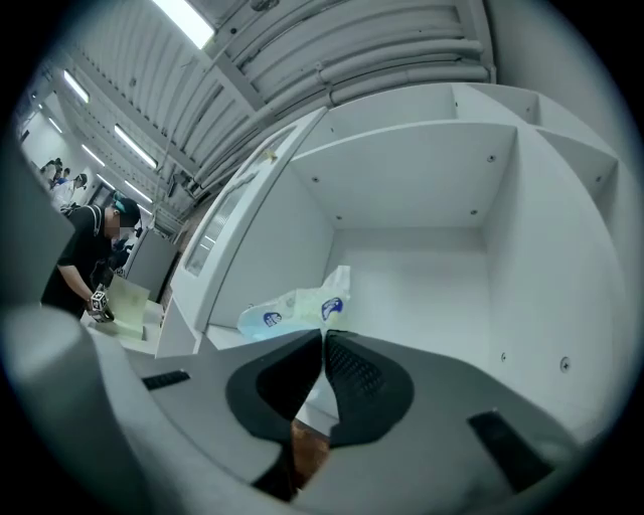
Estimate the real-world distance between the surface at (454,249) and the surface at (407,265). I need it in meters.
Approximately 0.114 meters.
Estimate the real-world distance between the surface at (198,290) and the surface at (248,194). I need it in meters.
Approximately 0.174 meters.
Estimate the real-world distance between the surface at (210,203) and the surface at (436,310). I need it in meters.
Approximately 2.739 meters.
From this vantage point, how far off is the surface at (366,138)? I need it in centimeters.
Approximately 19.3 centimeters.
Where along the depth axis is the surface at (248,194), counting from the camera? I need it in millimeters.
Approximately 240 millimeters.
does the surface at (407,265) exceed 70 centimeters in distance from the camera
No.
